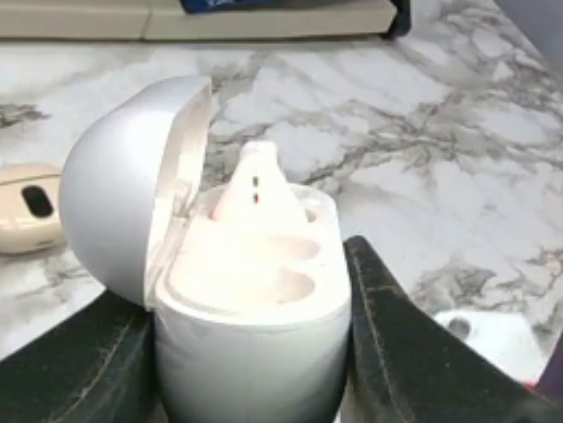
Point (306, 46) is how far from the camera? 65.7 cm
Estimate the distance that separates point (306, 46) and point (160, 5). 14.2 cm
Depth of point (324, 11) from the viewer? 64.0 cm
